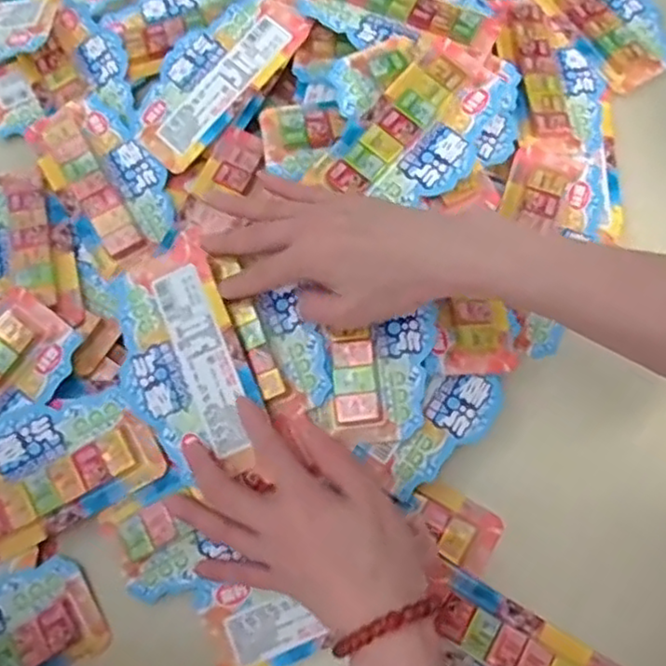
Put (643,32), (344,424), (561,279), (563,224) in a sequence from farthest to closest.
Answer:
(643,32), (563,224), (344,424), (561,279)

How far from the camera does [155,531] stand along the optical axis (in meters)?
0.409

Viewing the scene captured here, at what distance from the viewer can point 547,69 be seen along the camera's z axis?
1.639 feet

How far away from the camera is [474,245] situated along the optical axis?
1.192ft

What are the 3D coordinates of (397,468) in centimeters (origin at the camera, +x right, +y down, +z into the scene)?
(4.0, 8.4, 40.9)

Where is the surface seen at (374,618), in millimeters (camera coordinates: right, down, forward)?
(20, 138, 320)

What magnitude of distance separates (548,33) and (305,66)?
0.191 metres

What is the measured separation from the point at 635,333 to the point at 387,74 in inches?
9.62

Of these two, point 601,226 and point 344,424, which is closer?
point 344,424

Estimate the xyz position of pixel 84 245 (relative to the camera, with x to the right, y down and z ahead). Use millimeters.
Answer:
(-176, -62, 485)

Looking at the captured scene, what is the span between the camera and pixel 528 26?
1.689ft

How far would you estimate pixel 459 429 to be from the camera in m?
0.418

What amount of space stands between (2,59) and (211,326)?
29.0 centimetres

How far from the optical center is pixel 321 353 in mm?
423

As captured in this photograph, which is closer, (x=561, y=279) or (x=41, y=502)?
(x=561, y=279)

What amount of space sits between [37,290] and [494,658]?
369 millimetres

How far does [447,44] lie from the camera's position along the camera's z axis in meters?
0.458

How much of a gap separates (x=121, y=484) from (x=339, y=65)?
318mm

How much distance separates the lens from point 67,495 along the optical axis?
417 millimetres

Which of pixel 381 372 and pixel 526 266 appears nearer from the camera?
pixel 526 266

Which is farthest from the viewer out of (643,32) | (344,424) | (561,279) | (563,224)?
(643,32)

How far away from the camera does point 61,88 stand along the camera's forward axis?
0.528 m

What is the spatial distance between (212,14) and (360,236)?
28.3 cm
